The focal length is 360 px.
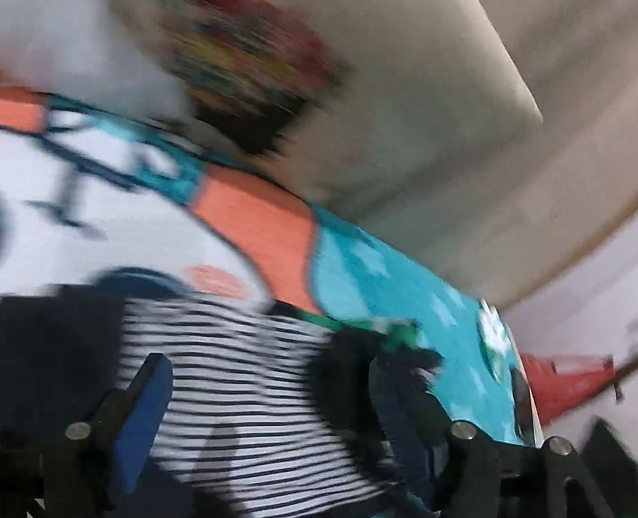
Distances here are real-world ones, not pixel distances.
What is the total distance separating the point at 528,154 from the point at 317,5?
340 mm

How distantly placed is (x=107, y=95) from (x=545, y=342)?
1.186 meters

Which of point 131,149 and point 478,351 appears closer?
point 131,149

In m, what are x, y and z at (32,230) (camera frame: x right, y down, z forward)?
(-0.163, -0.018, 0.155)

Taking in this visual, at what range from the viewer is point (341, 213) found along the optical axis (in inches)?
17.42

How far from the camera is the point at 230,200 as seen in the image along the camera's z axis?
0.293m

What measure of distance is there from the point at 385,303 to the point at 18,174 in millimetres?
354

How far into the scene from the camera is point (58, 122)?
209 millimetres

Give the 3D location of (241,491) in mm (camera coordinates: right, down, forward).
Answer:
(-35, 114, 144)

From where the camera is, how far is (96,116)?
24.0 cm

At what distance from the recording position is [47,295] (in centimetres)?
14.2

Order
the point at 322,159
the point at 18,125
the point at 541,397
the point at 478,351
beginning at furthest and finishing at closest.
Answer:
the point at 541,397 > the point at 478,351 > the point at 322,159 > the point at 18,125

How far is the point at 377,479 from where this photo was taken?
0.199 m

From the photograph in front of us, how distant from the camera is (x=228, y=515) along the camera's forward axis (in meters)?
0.132

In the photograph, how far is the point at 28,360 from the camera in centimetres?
11.4

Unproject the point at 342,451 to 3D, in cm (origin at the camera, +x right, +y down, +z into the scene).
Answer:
(1.8, 11.9, 19.9)

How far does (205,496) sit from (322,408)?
0.095m

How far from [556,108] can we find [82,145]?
0.501m

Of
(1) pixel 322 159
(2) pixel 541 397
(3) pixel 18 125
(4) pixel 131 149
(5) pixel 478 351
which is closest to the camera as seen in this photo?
(3) pixel 18 125

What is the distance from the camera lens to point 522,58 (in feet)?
0.993

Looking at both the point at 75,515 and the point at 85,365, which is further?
the point at 85,365

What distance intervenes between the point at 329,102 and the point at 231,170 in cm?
11.5

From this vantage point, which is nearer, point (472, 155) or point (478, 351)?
point (472, 155)
